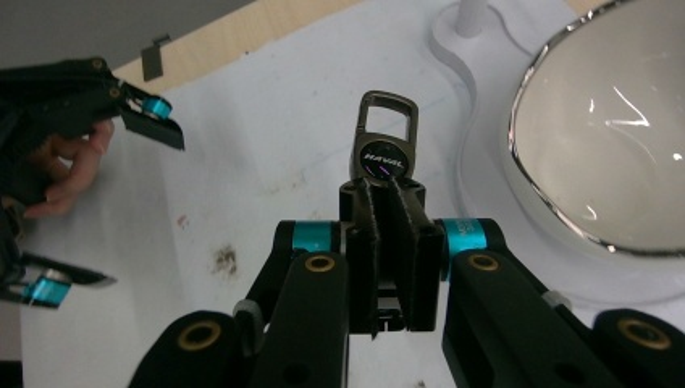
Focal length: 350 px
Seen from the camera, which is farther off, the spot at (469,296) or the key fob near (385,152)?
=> I think the key fob near (385,152).
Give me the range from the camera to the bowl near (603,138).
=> 0.228 m from the camera.
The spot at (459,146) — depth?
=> Maybe 0.252 m.
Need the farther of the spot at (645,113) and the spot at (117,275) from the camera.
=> The spot at (117,275) is farther.
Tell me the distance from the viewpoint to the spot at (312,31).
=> Its depth is about 0.328 m.
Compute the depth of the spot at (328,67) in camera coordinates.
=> Around 0.309 m.
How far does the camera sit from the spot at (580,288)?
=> That's 0.206 m.
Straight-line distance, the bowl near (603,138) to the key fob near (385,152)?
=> Best guess: 0.178 m.
